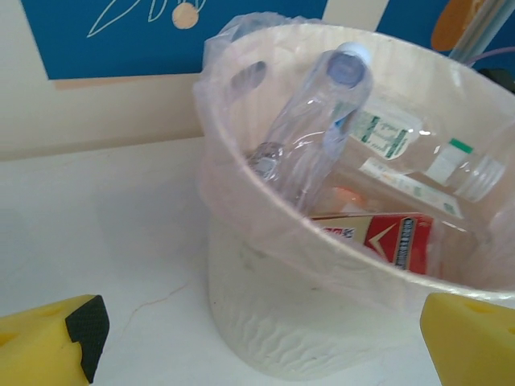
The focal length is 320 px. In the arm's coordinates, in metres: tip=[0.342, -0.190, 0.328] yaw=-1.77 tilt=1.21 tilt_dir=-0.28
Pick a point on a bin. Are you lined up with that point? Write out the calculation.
Bin: pixel (306, 307)
Going straight down, the gripper lands: below the image
Gap right in the image ≈ 0.043 m
Gap up in the image ≈ 0.039 m
Image right, in the arm's axes = (cos(yaw), sin(yaw)) = (cos(-1.77), sin(-1.77)) = (-0.198, -0.980)
Image up, in the arm's axes = (-sin(yaw), cos(yaw)) = (0.980, -0.198)
Move = gap right × image right + gap up × image up = 0.043 × (-0.198, -0.980) + 0.039 × (0.980, -0.198) = (0.030, -0.050) m
New position = tip + move = (0.342, -0.190) + (0.030, -0.050) = (0.372, -0.240) m
Distance to move = √(0.030² + (-0.050)²) = 0.058 m
Lined up (within 0.02 m)? 0.058 ≥ 0.02, so no
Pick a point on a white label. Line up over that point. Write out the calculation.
White label: pixel (424, 193)
Going straight down, the gripper lands: below the image
Gap right in the image ≈ 0.152 m
Gap up in the image ≈ 0.139 m
Image right, in the arm's axes = (cos(yaw), sin(yaw)) = (cos(-1.77), sin(-1.77)) = (-0.198, -0.980)
Image up, in the arm's axes = (-sin(yaw), cos(yaw)) = (0.980, -0.198)
Move = gap right × image right + gap up × image up = 0.152 × (-0.198, -0.980) + 0.139 × (0.980, -0.198) = (0.106, -0.176) m
New position = tip + move = (0.342, -0.190) + (0.106, -0.176) = (0.448, -0.366) m
Distance to move = √(0.106² + (-0.176)²) = 0.205 m
Lined up to begin with (within 0.02 m)? 0.205 ≥ 0.02, so no
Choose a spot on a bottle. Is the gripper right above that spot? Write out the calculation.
Bottle: pixel (301, 149)
Going straight down, the gripper lands: below the image
Gap right in the image ≈ 0.049 m
Gap up in the image ≈ 0.174 m
Image right, in the arm's axes = (cos(yaw), sin(yaw)) = (cos(-1.77), sin(-1.77)) = (-0.198, -0.980)
Image up, in the arm's axes = (-sin(yaw), cos(yaw)) = (0.980, -0.198)
Move = gap right × image right + gap up × image up = 0.049 × (-0.198, -0.980) + 0.174 × (0.980, -0.198) = (0.161, -0.082) m
New position = tip + move = (0.342, -0.190) + (0.161, -0.082) = (0.503, -0.272) m
Distance to move = √(0.161² + (-0.082)²) = 0.181 m
Lined up (within 0.02 m)? 0.181 ≥ 0.02, so no
